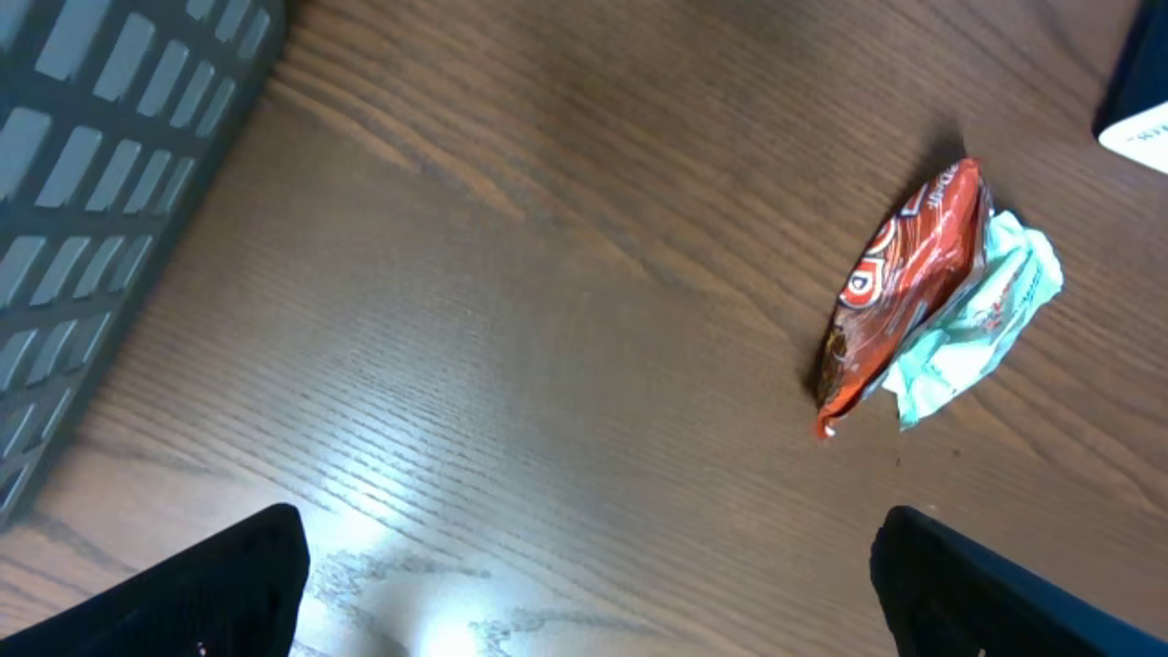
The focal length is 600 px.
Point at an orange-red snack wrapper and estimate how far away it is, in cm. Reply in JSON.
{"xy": [922, 261], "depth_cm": 31.0}
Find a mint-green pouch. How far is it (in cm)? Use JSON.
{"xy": [951, 353], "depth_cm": 30.1}
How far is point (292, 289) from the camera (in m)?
0.30
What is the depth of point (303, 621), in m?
0.32
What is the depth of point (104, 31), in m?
0.18
